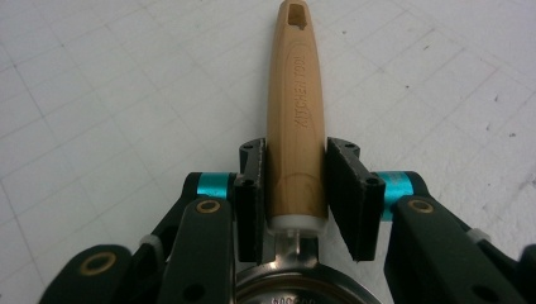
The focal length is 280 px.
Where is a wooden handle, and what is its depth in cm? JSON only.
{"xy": [295, 170], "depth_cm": 8.5}
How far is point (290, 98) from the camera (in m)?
0.10
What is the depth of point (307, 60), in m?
0.11
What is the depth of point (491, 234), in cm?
10.4
